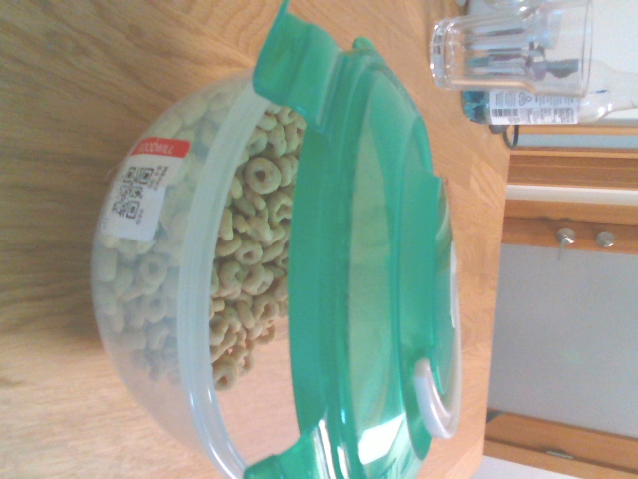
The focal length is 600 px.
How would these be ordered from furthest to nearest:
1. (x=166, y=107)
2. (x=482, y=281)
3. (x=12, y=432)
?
(x=482, y=281), (x=166, y=107), (x=12, y=432)

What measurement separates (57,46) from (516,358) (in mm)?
2205

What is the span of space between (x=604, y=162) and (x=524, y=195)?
0.285 metres

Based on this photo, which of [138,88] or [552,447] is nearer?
[138,88]

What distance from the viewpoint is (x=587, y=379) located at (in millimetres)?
2078

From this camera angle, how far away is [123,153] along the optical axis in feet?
0.809

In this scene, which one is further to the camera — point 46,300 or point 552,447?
point 552,447

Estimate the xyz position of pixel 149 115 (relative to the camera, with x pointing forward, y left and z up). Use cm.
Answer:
(25.8, 7.3, 5.0)

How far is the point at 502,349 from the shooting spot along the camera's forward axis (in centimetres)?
223.0

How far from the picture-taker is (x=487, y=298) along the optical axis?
91.8 cm

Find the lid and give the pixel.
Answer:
(374,269)

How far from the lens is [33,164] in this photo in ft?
0.694

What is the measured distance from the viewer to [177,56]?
0.890 feet

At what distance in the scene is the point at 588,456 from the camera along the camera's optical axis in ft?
6.734

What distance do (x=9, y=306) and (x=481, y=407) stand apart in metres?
0.869

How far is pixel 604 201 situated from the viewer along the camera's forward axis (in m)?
2.034

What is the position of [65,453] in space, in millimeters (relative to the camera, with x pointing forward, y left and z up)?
(234, 98, -84)

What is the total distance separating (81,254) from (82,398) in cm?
5.7
